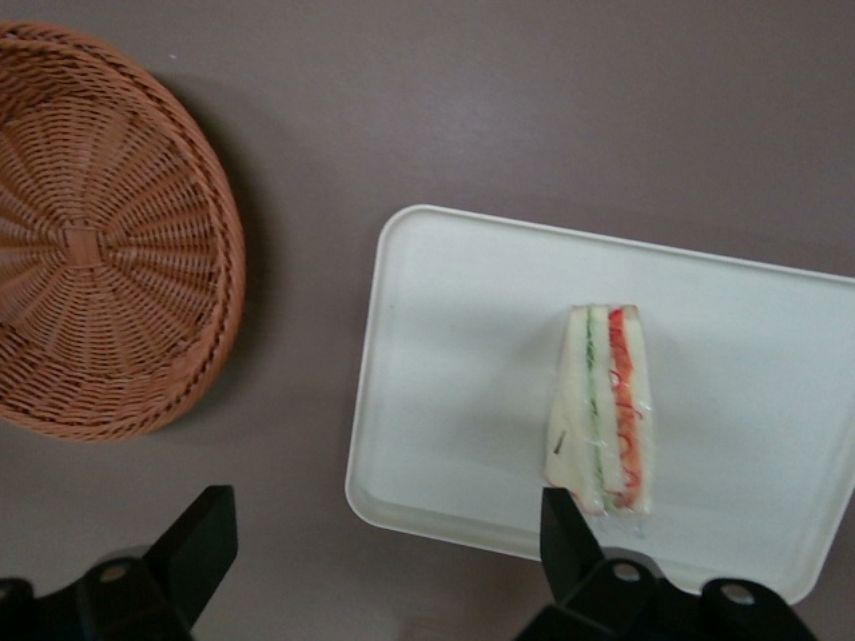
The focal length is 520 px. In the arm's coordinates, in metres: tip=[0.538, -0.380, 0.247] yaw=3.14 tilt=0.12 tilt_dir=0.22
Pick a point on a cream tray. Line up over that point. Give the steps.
Cream tray: at (456, 361)
Going straight down, the gripper lands at: (451, 335)
Gap right in the picture ≈ 0.003 m
Gap up in the picture ≈ -0.020 m
Picture right, in the arm's axes = (cos(yaw), sin(yaw)) = (cos(3.14), sin(3.14)) = (-1.000, 0.002)
Picture up, in the arm's axes = (-sin(yaw), cos(yaw)) = (-0.002, -1.000)
Move = gap right × picture right + gap up × picture up = 0.003 × (-1.000, 0.002) + (-0.020) × (-0.002, -1.000) = (-0.003, 0.020) m
Goal = tip + move = (0.538, -0.380) + (-0.003, 0.020) = (0.535, -0.360) m
Length of the move = √((-0.003)² + 0.020²) = 0.02022 m
Already lined up (within 0.02 m)? 0.02022 ≥ 0.02, so no
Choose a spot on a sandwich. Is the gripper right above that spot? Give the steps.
Sandwich: at (604, 406)
Going straight down, the gripper lands at: (451, 335)
Gap right in the picture ≈ 0.103 m
Gap up in the picture ≈ -0.033 m
Picture right, in the arm's axes = (cos(yaw), sin(yaw)) = (cos(3.14), sin(3.14)) = (-1.000, 0.002)
Picture up, in the arm's axes = (-sin(yaw), cos(yaw)) = (-0.002, -1.000)
Move = gap right × picture right + gap up × picture up = 0.103 × (-1.000, 0.002) + (-0.033) × (-0.002, -1.000) = (-0.103, 0.033) m
Goal = tip + move = (0.538, -0.380) + (-0.103, 0.033) = (0.435, -0.347) m
Length of the move = √((-0.103)² + 0.033²) = 0.108 m
Lined up (within 0.02 m)? 0.108 ≥ 0.02, so no
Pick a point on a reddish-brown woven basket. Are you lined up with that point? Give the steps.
Reddish-brown woven basket: at (92, 266)
Going straight down, the gripper lands at: (451, 335)
Gap right in the picture ≈ -0.281 m
Gap up in the picture ≈ 0.056 m
Picture right, in the arm's axes = (cos(yaw), sin(yaw)) = (cos(3.14), sin(3.14)) = (-1.000, 0.002)
Picture up, in the arm's axes = (-sin(yaw), cos(yaw)) = (-0.002, -1.000)
Move = gap right × picture right + gap up × picture up = -0.281 × (-1.000, 0.002) + 0.056 × (-0.002, -1.000) = (0.281, -0.057) m
Goal = tip + move = (0.538, -0.380) + (0.281, -0.057) = (0.819, -0.437) m
Length of the move = √(0.281² + (-0.057)²) = 0.287 m
Lined up (within 0.02 m)? 0.287 ≥ 0.02, so no
